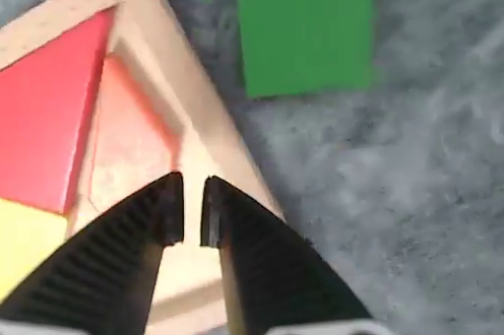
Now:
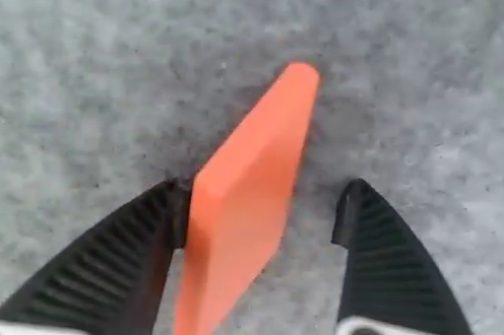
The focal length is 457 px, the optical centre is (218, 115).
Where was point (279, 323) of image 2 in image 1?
out of view
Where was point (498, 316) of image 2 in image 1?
out of view
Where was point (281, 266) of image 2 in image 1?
out of view
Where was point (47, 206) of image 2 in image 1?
out of view
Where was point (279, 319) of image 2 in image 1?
out of view
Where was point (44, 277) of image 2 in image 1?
on the gripper
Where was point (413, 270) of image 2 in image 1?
on the gripper
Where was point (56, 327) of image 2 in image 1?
on the gripper
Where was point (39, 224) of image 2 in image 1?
out of view
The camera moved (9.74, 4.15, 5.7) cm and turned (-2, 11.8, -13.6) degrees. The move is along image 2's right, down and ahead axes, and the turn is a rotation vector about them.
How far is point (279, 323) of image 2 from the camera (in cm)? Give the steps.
In image 1: out of view, so can't triangulate
Depth ≈ 13.4 cm
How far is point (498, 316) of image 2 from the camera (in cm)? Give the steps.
In image 1: out of view, so can't triangulate
Depth ≈ 13.7 cm
